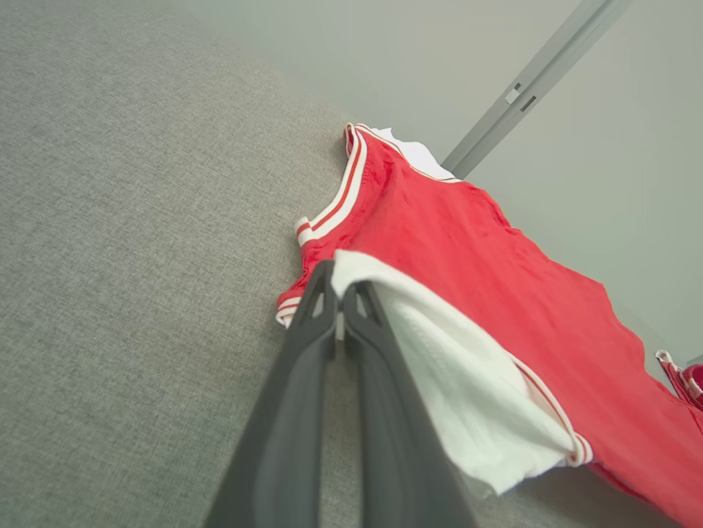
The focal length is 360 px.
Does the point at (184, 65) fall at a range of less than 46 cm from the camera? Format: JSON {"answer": true}
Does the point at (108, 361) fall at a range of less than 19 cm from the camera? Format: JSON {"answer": true}
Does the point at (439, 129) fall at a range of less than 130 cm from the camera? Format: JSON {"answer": true}
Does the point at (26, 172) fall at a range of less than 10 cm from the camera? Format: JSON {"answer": false}
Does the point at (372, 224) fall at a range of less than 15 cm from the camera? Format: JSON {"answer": false}
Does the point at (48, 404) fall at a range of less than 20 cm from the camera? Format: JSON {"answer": true}
